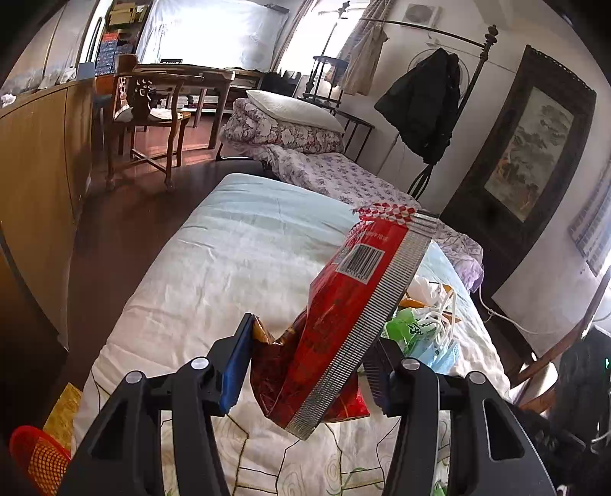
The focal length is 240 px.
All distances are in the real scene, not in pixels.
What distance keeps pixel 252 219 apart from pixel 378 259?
0.247 meters

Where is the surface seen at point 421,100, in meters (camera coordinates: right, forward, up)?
(0.551, 0.833, 0.760)

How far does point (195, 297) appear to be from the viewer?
0.190 meters

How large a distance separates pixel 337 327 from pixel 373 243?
3.6 centimetres

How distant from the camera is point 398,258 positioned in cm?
8.2

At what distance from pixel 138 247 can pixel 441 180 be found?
1.748m

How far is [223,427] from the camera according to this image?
0.116 metres

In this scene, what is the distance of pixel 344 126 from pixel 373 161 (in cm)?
41.4

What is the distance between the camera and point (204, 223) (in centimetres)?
27.1

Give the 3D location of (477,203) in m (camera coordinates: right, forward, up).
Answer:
(0.991, 1.067, 0.322)

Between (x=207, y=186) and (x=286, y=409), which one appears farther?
(x=207, y=186)

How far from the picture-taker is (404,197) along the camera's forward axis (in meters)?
1.245

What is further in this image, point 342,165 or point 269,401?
point 342,165

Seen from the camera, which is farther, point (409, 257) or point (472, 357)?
point (472, 357)

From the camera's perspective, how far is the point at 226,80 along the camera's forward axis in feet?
4.633

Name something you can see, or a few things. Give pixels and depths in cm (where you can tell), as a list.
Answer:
- rack (486, 45)
- chair (149, 110): 80.4 cm
- bed (214, 267): 22.4 cm
- wooden cabinet (38, 171)
- red mesh basket (34, 458)
- red foil snack bag (343, 324): 8.3 cm

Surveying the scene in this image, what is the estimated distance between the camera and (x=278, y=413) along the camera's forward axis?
84 mm

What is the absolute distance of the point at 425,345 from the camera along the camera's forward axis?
17.5 cm
